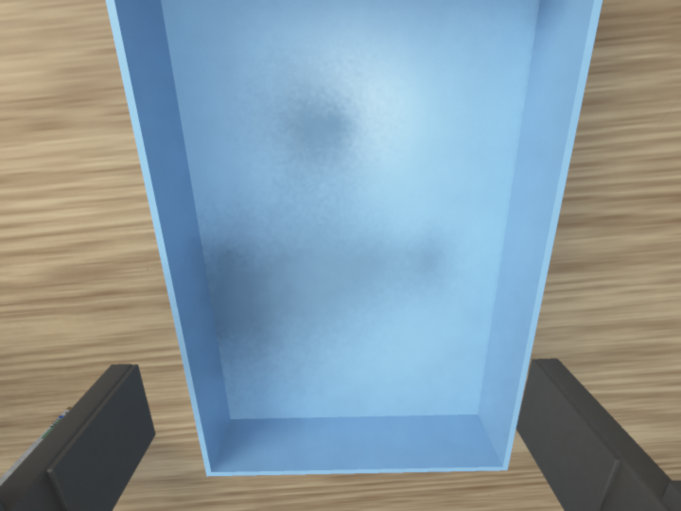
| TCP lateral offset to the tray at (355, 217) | Right: 1 cm |
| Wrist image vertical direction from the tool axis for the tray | Up |
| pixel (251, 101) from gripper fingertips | 16 cm |
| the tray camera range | 20 cm |
